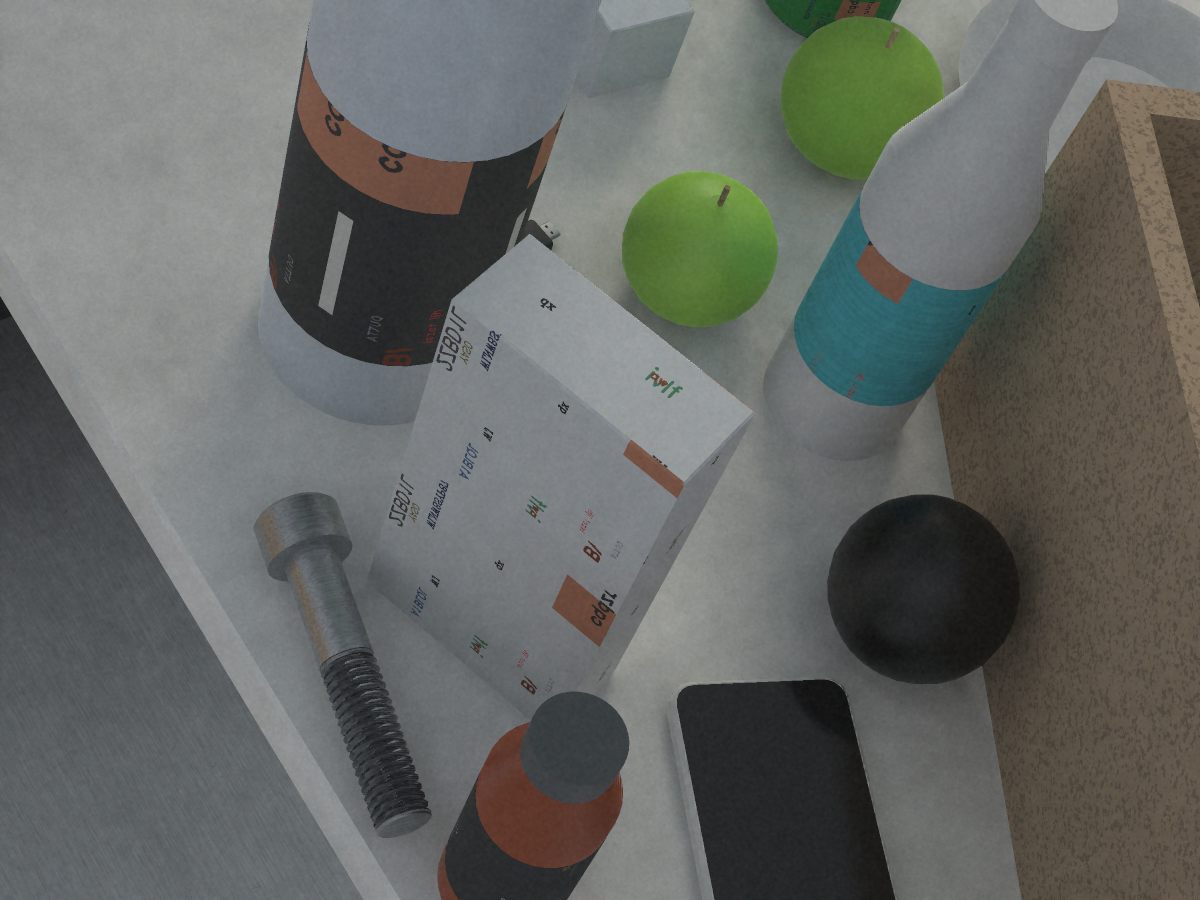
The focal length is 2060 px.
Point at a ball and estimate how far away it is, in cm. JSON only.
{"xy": [923, 589], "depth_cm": 72.2}
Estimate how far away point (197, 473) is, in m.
0.750
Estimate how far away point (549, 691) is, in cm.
70.7
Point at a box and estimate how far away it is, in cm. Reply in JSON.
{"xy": [548, 479], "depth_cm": 62.7}
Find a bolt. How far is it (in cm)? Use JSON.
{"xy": [343, 653], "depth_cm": 69.7}
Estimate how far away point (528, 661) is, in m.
0.703
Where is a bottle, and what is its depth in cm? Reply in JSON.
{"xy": [539, 805], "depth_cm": 60.8}
